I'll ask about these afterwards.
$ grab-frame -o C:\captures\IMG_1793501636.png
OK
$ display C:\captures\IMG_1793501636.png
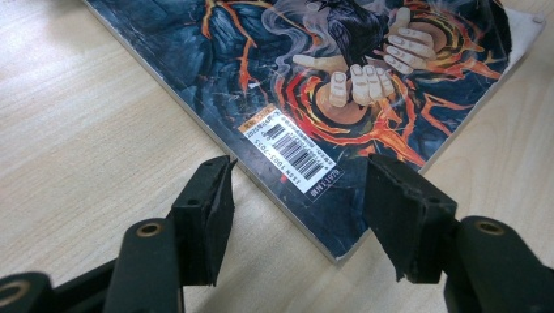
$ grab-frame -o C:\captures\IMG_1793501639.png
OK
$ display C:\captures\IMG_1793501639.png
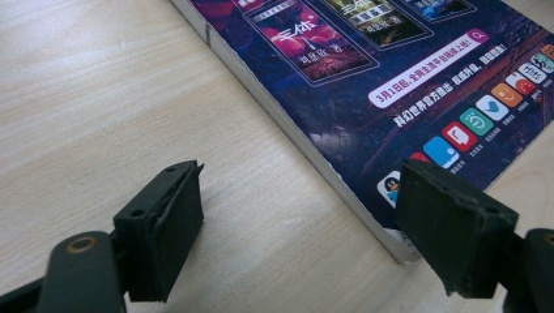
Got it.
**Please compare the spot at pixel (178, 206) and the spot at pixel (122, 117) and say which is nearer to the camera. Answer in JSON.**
{"answer": "spot at pixel (178, 206)"}

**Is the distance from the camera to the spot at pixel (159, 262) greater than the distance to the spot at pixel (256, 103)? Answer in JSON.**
{"answer": false}

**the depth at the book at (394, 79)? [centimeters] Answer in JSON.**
{"answer_cm": 13.8}

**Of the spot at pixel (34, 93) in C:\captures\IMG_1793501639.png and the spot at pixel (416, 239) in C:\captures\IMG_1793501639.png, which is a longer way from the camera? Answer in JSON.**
{"answer": "spot at pixel (34, 93) in C:\\captures\\IMG_1793501639.png"}

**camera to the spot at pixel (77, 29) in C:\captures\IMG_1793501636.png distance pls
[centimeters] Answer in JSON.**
{"answer_cm": 15.8}

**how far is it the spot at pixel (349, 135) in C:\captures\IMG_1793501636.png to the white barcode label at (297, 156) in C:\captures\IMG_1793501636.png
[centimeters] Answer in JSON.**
{"answer_cm": 2.7}

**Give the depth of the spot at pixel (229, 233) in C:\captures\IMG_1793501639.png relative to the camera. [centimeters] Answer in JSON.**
{"answer_cm": 10.4}

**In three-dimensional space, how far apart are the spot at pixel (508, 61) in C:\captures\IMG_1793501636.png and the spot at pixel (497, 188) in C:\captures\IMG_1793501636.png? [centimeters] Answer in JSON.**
{"answer_cm": 8.0}

